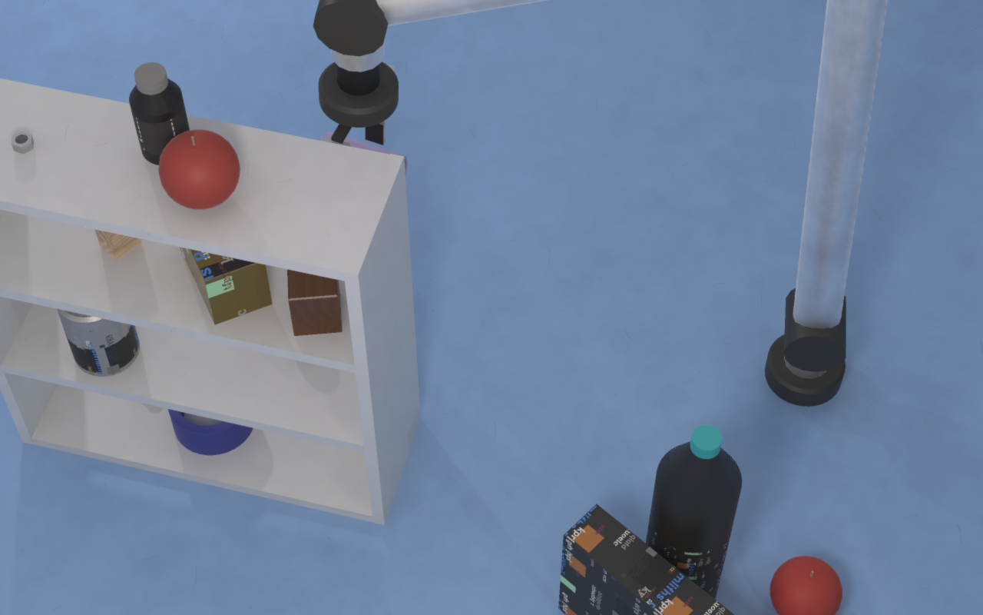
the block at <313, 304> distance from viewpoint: 1.67 meters
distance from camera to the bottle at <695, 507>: 1.68 meters
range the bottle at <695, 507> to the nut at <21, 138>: 0.77 meters
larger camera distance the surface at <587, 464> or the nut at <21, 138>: the surface at <587, 464>
